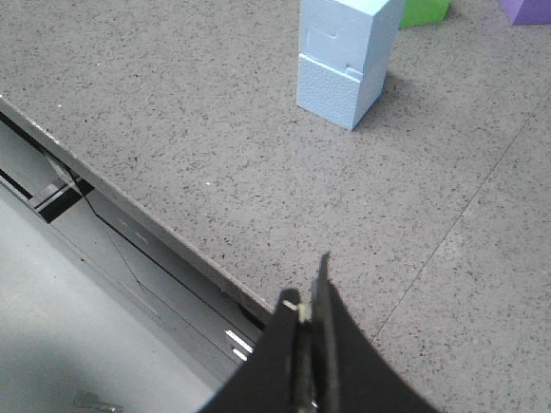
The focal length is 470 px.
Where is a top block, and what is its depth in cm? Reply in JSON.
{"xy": [349, 15], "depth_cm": 33.9}
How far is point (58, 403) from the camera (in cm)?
108.4
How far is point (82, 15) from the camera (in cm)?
49.6
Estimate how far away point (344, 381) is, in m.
0.074
